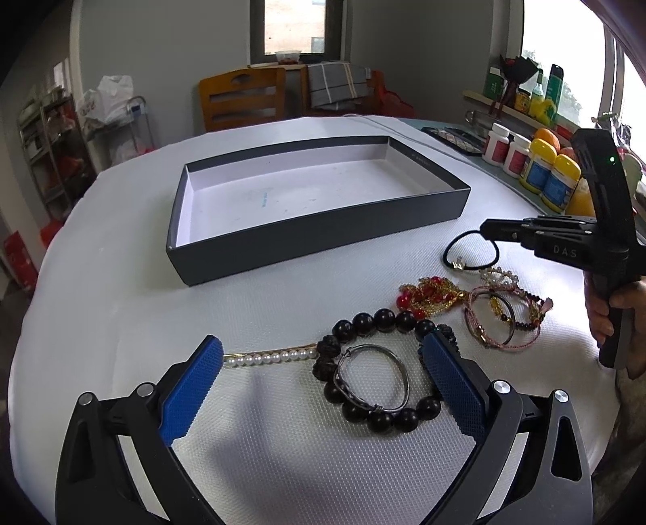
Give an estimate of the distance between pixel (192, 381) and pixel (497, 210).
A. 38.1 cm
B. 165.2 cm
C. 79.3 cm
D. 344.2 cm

A

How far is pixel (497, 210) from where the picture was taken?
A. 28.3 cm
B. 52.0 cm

A

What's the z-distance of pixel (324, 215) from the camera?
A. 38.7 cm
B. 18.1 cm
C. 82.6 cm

B

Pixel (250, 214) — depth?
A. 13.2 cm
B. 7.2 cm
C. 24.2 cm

C

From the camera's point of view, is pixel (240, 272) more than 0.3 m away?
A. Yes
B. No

B

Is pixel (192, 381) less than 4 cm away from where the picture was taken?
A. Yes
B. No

B

